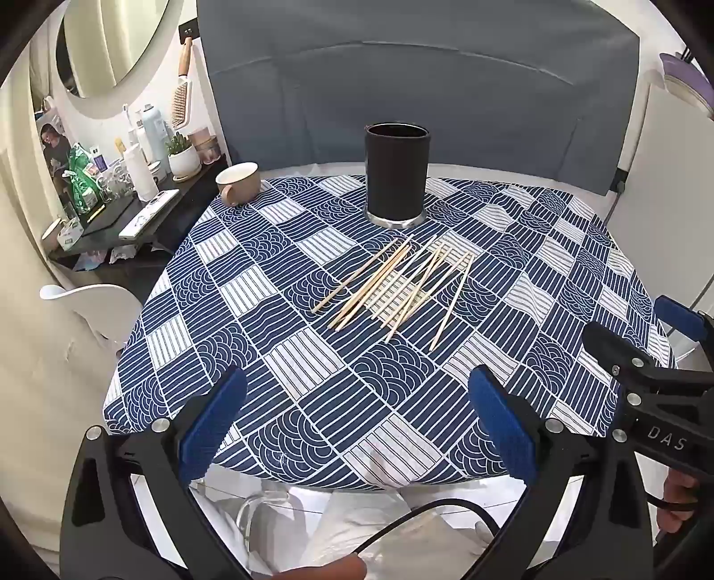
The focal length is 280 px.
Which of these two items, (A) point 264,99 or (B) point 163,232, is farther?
(A) point 264,99

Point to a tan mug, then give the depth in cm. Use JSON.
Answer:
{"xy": [237, 181], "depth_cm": 49.7}

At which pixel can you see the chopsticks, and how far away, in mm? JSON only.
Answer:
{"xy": [421, 286], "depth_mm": 379}

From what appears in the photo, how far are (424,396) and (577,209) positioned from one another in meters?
0.643

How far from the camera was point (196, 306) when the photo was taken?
0.369 meters

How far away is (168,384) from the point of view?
0.286m

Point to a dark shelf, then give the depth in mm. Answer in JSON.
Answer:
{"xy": [133, 214], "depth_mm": 481}

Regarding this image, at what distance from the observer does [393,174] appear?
0.399 m

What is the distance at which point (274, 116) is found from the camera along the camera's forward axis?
55.1 cm

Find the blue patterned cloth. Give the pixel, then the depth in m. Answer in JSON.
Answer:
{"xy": [277, 357], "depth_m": 0.314}

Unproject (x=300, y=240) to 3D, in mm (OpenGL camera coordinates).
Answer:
(-93, 87, -456)

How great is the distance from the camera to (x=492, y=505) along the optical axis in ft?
1.797

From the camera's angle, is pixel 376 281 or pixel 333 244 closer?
pixel 376 281

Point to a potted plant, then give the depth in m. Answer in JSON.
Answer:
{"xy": [183, 156], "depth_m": 0.501}

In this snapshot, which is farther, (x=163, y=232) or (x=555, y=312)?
(x=163, y=232)

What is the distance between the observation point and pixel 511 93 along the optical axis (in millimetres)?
445

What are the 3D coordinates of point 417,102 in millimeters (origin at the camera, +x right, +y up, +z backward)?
(141, 432, -511)

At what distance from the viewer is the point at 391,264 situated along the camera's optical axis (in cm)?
40.4

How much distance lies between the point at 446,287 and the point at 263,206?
0.401 metres

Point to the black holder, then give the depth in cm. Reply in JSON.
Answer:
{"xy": [396, 171], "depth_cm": 39.4}

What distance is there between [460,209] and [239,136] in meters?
0.572

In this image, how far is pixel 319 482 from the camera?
0.742ft

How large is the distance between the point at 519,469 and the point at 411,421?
0.215 metres
